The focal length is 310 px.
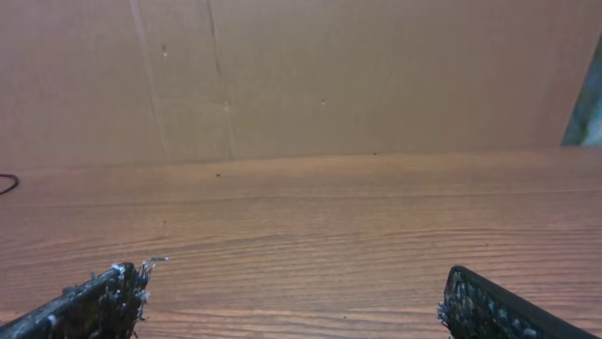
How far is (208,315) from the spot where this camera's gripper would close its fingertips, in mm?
251

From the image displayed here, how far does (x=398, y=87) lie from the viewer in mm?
573

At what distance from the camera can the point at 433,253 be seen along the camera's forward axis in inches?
14.04

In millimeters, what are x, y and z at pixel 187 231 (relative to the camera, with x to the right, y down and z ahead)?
(-157, 89, 432)

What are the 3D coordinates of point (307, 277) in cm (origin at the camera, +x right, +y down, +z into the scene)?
(1.0, 12.1, 33.7)

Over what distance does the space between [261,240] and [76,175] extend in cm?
47.7

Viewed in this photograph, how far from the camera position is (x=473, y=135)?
0.602 m

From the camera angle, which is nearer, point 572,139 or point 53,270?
point 53,270

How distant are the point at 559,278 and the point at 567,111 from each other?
16.58 inches

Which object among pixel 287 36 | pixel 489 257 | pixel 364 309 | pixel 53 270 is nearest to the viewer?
pixel 364 309

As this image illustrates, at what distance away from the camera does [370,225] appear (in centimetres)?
41.3

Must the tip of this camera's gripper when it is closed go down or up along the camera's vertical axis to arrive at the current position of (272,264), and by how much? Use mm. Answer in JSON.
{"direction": "down", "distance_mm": 78}

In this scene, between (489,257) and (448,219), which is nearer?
(489,257)

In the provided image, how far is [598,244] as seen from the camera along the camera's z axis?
1.149 ft

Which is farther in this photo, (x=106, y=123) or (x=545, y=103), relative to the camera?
(x=106, y=123)

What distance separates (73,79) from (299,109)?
0.451 metres

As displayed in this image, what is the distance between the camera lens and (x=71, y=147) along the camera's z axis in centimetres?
65.7

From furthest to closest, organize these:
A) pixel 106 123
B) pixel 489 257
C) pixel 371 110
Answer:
1. pixel 106 123
2. pixel 371 110
3. pixel 489 257

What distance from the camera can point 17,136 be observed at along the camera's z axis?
65.3 cm

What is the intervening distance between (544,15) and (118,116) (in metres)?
0.811

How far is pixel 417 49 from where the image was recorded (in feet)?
1.788

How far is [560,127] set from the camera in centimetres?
58.8

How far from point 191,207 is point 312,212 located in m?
0.195

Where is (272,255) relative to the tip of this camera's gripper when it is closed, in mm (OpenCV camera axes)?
(-31, 72, 278)

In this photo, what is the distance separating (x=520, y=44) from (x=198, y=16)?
575mm

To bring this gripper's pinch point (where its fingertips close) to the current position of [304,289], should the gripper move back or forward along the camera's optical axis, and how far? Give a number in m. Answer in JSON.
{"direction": "forward", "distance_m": 0.228}

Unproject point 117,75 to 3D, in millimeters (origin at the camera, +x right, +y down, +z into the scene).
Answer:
(-354, -180, 591)
